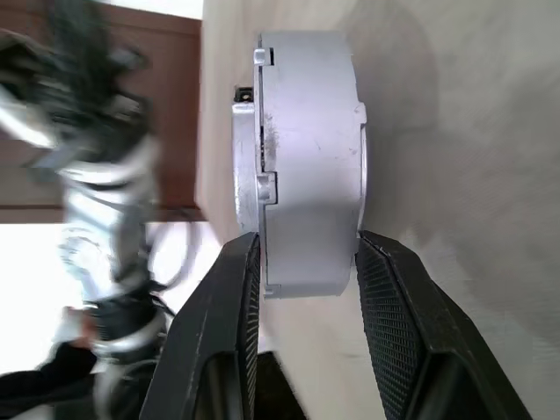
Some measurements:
Question: Tell me whether the surface at 141,324 is closer to the camera than the surface at 403,18. Return a boolean.
Answer: False

Question: What's the camera depth reading for the surface at 497,142?
Answer: 3.3 inches.

Question: Has the surface at 194,302 got more than 1.3 inches of space between it and the camera? Return a boolean.
Answer: True

Question: Find the distance between the surface at 451,146 and the camera.
Answer: 3.8 inches.

Question: distance camera the surface at 403,108
Answer: 4.4 inches.

Question: Estimate depth: the surface at 532,166.
Answer: 3.0 inches.

Question: Based on this photo, what's the distance between the surface at 194,302 and the surface at 532,166?
Answer: 3.0 inches.

